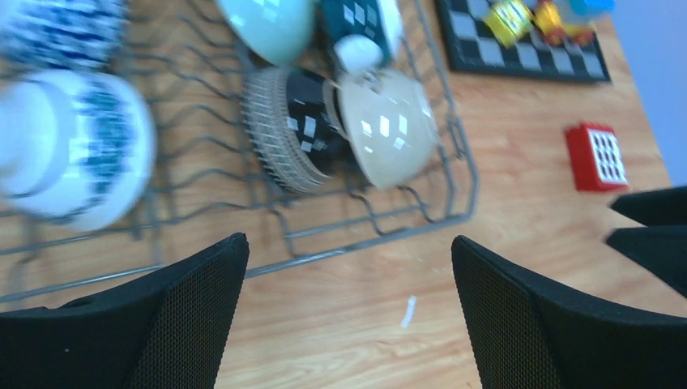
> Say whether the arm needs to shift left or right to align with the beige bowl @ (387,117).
right
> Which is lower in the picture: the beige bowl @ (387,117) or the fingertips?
the fingertips
